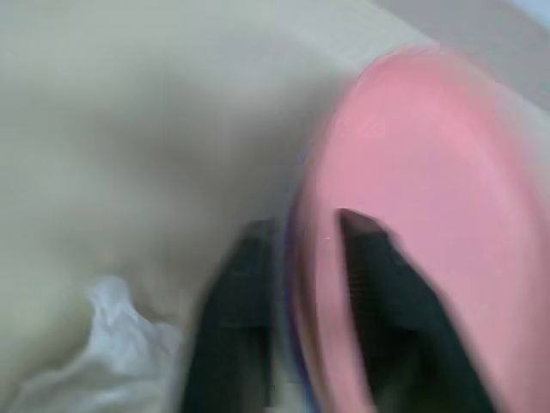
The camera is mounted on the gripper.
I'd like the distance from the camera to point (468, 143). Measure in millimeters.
Approximately 187 mm.
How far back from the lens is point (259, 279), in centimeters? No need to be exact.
About 7 cm.
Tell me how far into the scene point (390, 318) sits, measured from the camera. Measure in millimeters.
That's 63 mm.
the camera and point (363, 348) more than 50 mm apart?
yes
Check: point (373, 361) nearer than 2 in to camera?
no
